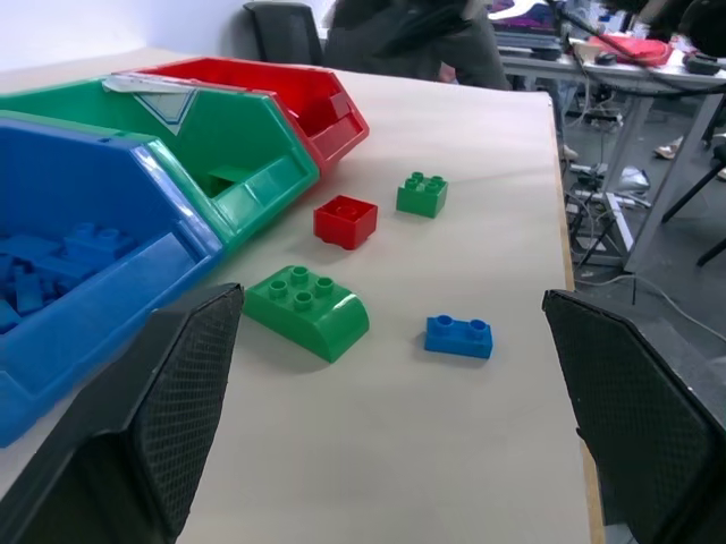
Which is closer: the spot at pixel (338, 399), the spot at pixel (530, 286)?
spot at pixel (338, 399)
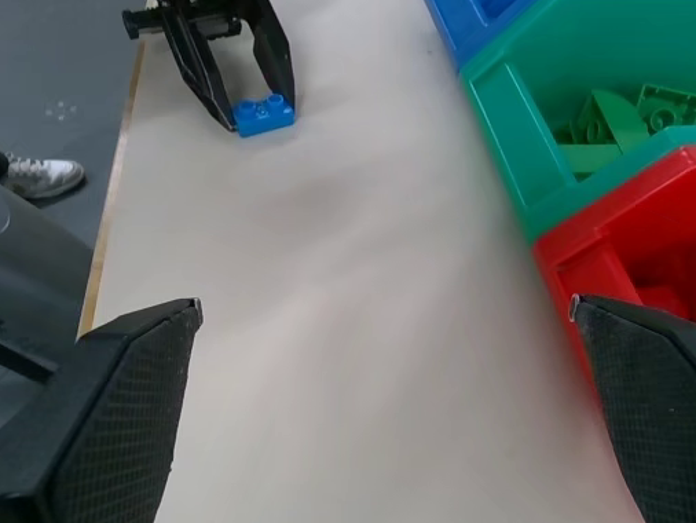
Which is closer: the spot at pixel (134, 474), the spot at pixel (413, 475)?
spot at pixel (134, 474)
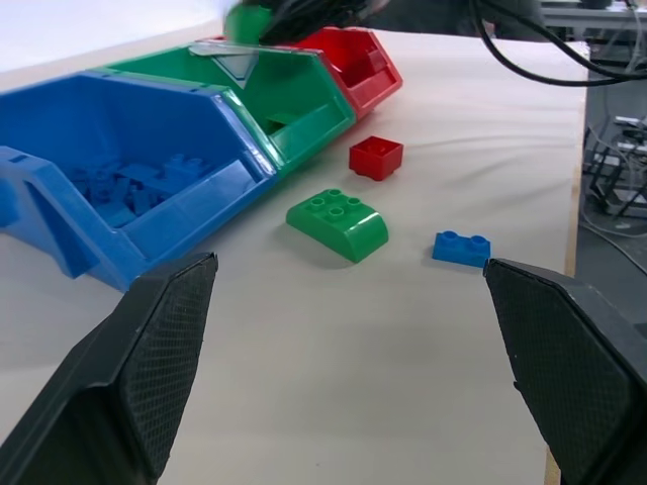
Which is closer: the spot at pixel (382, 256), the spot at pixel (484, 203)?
spot at pixel (382, 256)
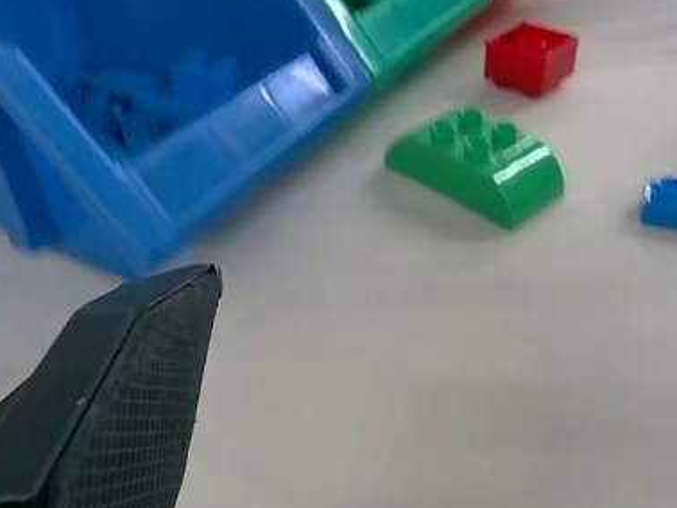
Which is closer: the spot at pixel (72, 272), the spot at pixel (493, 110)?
spot at pixel (72, 272)
